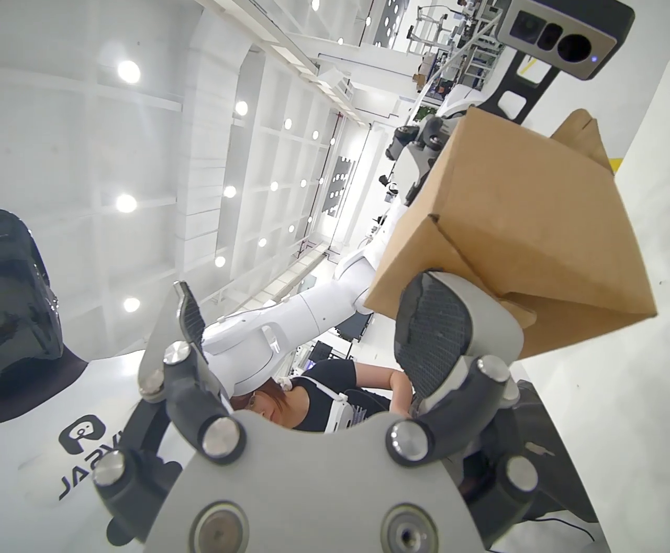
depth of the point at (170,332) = 0.09 m.
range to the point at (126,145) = 3.22 m.
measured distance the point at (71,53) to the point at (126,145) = 1.10 m.
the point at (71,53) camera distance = 2.38 m.
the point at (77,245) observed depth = 3.14 m.
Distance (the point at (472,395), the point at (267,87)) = 5.73 m.
